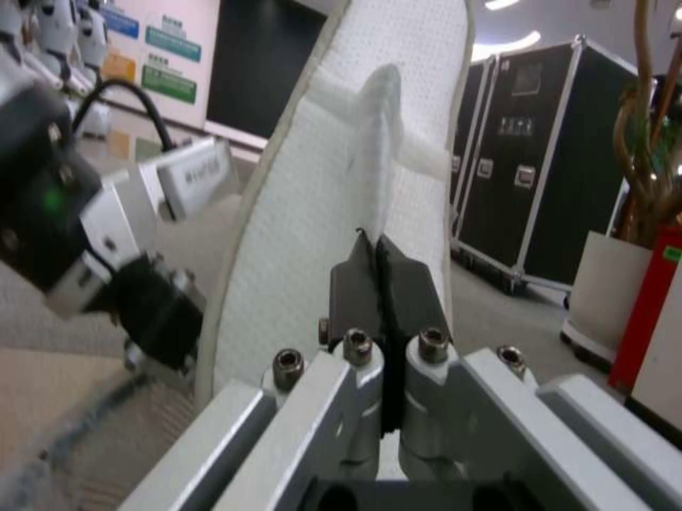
Looking through the camera, the spot at column 665, row 230 is about 4.6 ft away.
Between the spot at column 498, row 101 and the spot at column 628, row 247, the one that lies farther from the camera is the spot at column 498, row 101.
Relative to the camera, the spot at column 547, row 155 sits at a depth of 7.1 ft.
The range from the camera to the spot at column 59, row 20 is 7.6 ft.
Of the spot at column 648, row 179 and the spot at column 528, row 223, the shallower in depth is the spot at column 648, row 179.
